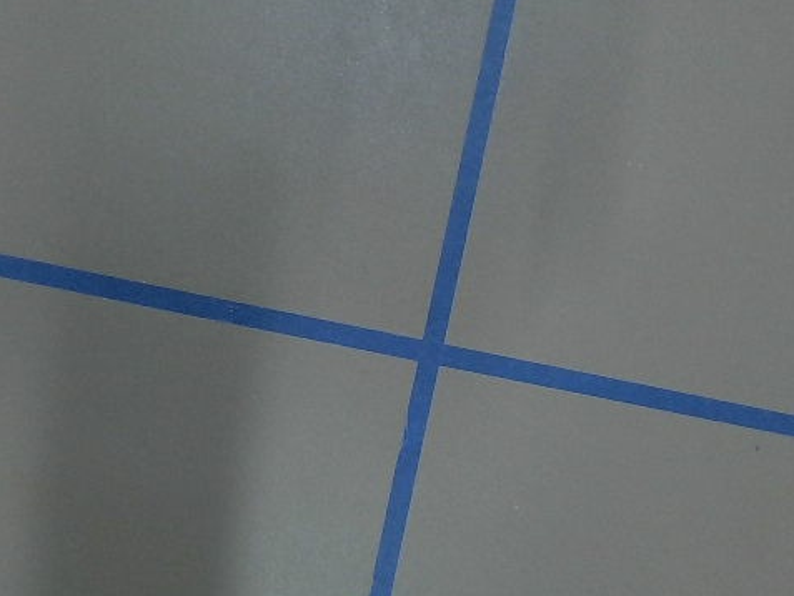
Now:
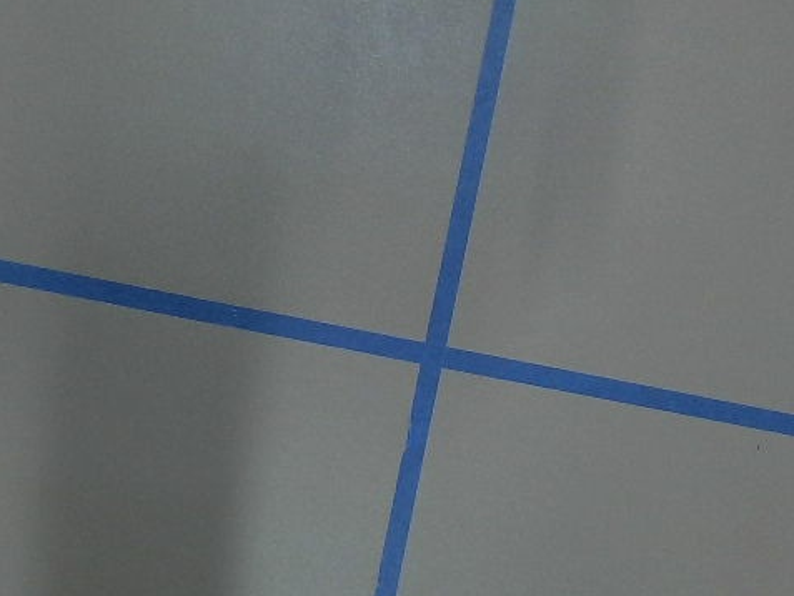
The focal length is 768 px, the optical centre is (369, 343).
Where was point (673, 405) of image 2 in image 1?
[672, 404]
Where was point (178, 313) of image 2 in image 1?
[175, 308]
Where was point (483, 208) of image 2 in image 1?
[483, 205]
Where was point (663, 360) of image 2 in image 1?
[662, 359]
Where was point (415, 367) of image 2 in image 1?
[412, 364]
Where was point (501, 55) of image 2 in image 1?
[502, 50]
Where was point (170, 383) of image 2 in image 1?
[166, 379]
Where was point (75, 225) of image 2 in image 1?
[71, 219]
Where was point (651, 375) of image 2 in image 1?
[650, 374]
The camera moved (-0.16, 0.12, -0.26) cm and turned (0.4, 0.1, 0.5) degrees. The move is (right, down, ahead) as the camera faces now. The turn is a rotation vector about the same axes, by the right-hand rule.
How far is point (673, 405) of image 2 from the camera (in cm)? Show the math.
Match in image 1: (672, 404)
Lens distortion: small
Without the rotation = (672, 404) rotated by (-0.4, -0.1, -0.5) degrees = (671, 407)
Shift in x = 671 − 673 = -2 px, too small to triangulate
Depth ≈ 36.6 cm
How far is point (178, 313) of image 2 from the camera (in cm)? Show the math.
Match in image 1: (175, 308)
Lens distortion: small
Without the rotation = (175, 308) rotated by (-0.4, -0.1, -0.5) degrees = (173, 315)
Shift in x = 173 − 178 = -5 px, too small to triangulate
Depth ≈ 35.0 cm
